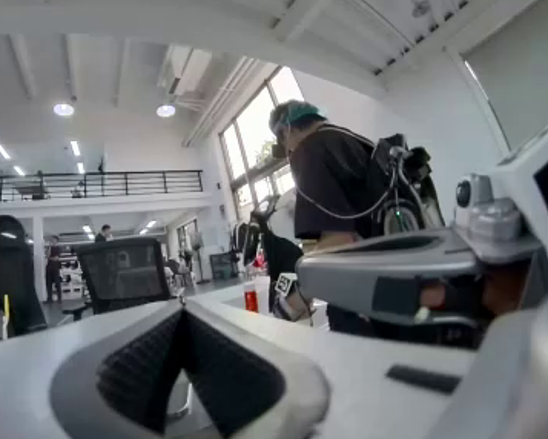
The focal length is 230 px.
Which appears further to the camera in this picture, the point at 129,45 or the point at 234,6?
the point at 129,45

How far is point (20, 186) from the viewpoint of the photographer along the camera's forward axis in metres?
3.546

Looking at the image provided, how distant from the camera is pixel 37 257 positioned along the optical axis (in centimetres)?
344.0

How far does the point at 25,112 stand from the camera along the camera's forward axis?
338.9cm

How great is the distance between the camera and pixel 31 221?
11.679 feet

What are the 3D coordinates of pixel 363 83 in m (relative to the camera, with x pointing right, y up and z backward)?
(1.172, 1.567, -2.638)

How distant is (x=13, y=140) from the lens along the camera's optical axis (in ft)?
10.769

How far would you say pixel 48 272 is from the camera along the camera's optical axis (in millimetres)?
3630

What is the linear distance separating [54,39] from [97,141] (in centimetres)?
304.3

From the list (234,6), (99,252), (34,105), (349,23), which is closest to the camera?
(99,252)

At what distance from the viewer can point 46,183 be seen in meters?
4.030

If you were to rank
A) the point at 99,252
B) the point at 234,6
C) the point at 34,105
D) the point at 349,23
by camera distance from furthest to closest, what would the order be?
the point at 34,105 > the point at 349,23 > the point at 234,6 > the point at 99,252

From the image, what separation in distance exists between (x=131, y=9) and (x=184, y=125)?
6.406 m

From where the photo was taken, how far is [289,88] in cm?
456.3

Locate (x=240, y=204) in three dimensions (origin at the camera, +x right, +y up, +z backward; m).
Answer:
(-0.918, 0.399, -6.483)

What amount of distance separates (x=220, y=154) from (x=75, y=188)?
4.275 metres

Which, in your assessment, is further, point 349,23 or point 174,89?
point 174,89

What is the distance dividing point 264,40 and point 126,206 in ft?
17.532

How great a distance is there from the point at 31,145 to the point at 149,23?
628.1 centimetres

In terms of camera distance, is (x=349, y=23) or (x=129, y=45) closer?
(x=349, y=23)

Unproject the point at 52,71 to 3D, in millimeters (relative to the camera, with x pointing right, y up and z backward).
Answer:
(-5218, 3738, -3232)

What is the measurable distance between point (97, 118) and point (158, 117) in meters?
1.945

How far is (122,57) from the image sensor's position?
3954 mm
